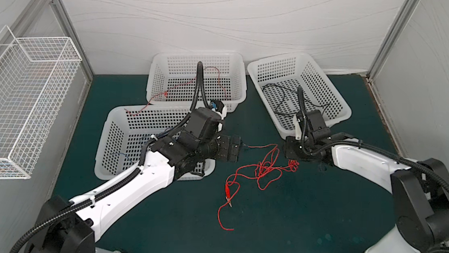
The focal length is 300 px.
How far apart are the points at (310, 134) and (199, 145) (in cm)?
30.2
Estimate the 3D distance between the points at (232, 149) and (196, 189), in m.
0.248
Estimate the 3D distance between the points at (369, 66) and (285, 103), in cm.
43.0
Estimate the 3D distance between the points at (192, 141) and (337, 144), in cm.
31.5
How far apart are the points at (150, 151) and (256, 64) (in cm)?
68.3
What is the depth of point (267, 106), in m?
1.017
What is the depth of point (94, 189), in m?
0.476
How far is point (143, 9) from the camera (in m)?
1.043
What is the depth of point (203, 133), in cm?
63.4
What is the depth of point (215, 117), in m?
0.655
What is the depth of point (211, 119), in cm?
62.9
